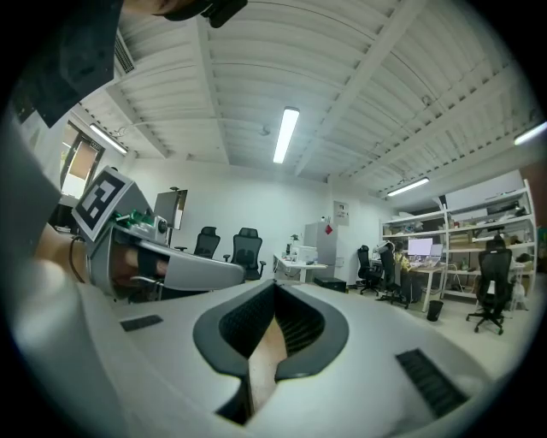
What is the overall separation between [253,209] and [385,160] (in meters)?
2.93

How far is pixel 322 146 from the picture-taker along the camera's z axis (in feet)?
7.26

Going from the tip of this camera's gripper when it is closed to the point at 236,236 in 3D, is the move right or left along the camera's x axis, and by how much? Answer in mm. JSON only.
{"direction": "left", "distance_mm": 647}

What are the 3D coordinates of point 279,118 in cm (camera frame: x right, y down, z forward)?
(7.8, -151.8, 172.4)

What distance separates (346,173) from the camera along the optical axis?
9.607 ft

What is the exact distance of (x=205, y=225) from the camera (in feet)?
8.36

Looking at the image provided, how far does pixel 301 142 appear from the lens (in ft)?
7.22

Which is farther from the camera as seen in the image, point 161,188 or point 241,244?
point 161,188

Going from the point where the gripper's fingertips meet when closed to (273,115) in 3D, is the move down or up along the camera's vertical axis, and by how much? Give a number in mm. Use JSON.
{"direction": "up", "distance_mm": 1583}

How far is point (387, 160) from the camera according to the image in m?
1.91

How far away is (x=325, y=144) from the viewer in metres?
2.13

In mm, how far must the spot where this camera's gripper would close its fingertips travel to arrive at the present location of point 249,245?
2152

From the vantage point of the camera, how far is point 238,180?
2.85m

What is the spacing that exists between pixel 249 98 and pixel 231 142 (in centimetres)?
110.5

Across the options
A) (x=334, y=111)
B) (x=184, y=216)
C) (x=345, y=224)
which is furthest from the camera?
(x=345, y=224)

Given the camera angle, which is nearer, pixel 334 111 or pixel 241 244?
pixel 334 111

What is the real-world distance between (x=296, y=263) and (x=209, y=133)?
9.152 feet

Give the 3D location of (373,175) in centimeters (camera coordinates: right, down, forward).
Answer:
(256.4, -103.5, 274.5)

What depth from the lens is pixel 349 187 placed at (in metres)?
3.13

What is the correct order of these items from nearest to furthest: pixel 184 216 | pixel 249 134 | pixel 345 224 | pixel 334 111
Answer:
pixel 334 111 → pixel 249 134 → pixel 184 216 → pixel 345 224

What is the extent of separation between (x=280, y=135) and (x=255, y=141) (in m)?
0.93

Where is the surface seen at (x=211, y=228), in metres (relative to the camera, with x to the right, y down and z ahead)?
(-1.114, 0.228, 2.158)

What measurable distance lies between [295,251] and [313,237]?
0.76m

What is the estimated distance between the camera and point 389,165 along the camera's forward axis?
209.4 cm

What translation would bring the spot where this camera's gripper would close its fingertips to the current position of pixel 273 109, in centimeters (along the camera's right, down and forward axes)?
(0.5, -160.3, 146.3)

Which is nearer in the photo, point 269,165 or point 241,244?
point 241,244

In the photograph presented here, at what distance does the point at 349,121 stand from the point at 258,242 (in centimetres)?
246.7
